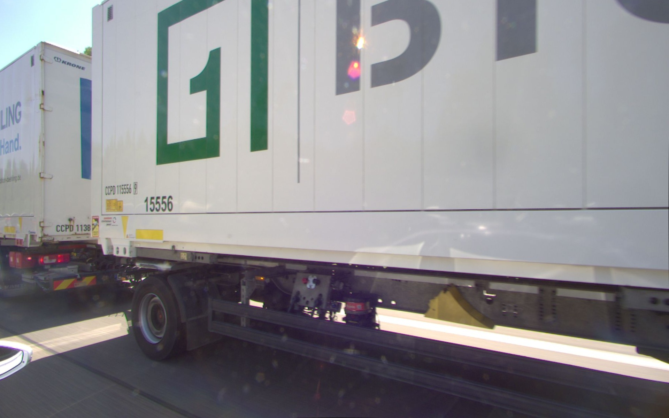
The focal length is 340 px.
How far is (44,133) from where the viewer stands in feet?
16.3

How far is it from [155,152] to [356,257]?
8.14ft

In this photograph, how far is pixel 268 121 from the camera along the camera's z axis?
271cm

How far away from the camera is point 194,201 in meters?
3.19

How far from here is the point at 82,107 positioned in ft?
16.2

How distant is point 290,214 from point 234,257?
2.54 ft

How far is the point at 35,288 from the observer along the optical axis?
5710 mm

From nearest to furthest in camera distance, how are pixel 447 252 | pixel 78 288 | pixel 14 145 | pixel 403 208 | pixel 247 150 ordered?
pixel 447 252, pixel 403 208, pixel 247 150, pixel 78 288, pixel 14 145

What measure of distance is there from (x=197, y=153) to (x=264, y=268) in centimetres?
122

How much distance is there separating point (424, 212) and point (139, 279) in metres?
5.23

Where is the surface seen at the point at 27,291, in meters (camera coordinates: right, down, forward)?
(-5.06, 1.20, 5.63)

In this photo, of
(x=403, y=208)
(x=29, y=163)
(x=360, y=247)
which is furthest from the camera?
(x=29, y=163)

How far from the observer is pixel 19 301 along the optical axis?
18.6 feet

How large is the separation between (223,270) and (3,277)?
585cm

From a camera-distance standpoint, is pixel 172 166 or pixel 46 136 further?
pixel 46 136

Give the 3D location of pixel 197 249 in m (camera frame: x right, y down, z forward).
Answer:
(-1.31, 0.31, 3.27)

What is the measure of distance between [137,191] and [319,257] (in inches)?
92.8

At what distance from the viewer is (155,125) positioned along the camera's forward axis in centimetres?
354

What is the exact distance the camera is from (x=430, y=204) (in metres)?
2.07

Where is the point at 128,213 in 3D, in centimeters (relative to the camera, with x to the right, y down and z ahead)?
(-230, -2, 380)

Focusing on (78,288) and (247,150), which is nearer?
(247,150)

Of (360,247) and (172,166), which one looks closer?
(360,247)

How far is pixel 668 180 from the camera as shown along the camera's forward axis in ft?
5.01
